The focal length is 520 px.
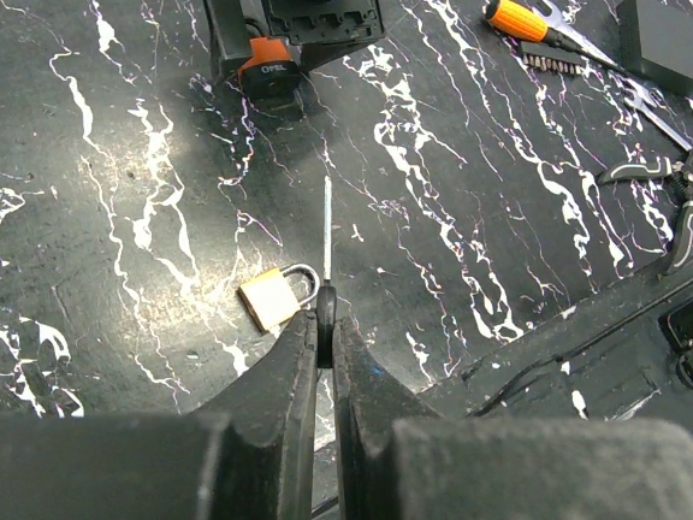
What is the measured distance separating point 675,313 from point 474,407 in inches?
9.47

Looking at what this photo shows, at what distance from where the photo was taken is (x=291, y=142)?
0.417 m

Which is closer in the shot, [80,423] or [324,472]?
[80,423]

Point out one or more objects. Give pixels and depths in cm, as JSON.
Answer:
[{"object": "orange-handled screwdriver", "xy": [520, 19], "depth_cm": 52.5}]

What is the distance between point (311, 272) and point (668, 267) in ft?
1.226

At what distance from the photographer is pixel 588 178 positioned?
1.717ft

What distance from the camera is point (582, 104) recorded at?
55.4 cm

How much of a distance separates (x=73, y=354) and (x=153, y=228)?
98 millimetres

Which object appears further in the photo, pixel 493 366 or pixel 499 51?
pixel 499 51

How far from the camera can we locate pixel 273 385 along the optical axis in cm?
9.1

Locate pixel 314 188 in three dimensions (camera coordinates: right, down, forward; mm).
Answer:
(-25, -57, 412)

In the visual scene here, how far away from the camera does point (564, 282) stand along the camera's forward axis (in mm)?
474

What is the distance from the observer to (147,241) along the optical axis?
35.5cm

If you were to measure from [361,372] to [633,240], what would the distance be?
509 millimetres

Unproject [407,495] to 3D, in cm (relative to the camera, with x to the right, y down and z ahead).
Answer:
(0.4, 1.5, 3.4)

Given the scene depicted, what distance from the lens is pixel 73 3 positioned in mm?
387

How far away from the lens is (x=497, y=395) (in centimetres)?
41.9

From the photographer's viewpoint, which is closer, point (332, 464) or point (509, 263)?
point (332, 464)
